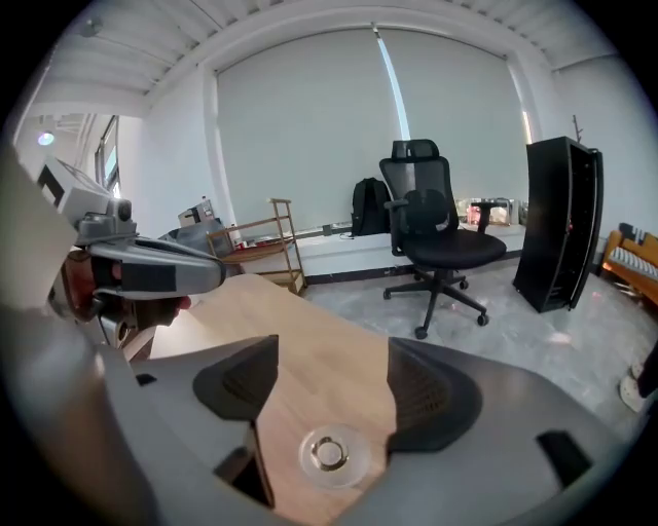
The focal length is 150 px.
<question>The spot at pixel column 450, row 142 closer than 45cm to the lens? (Y/N)</question>
<answer>N.</answer>
<question>Estimate the distance between the camera and the spot at pixel column 401, row 305. Answer in centimeters.</question>
<answer>~105.3cm.</answer>
<question>Where in the image can you see the black office chair? It may not be in the frame, in which case answer "n/a".</question>
<answer>column 437, row 241</answer>
